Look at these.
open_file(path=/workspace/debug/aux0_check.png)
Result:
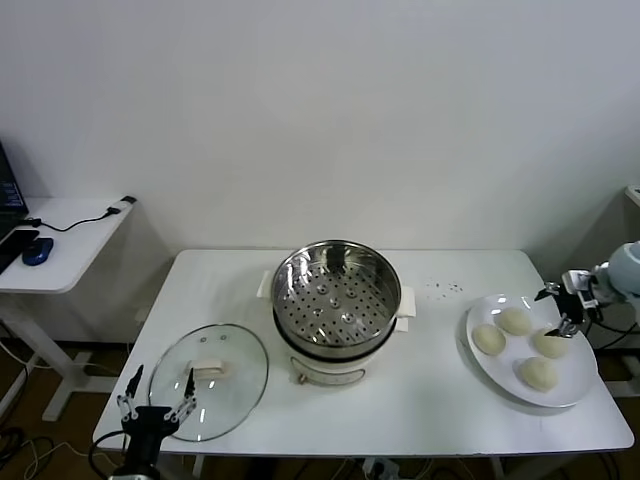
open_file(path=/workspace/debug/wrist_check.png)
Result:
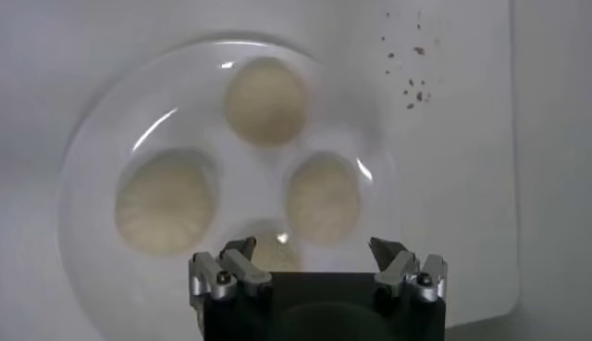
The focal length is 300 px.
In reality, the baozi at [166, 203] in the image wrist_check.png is 88 millimeters wide.
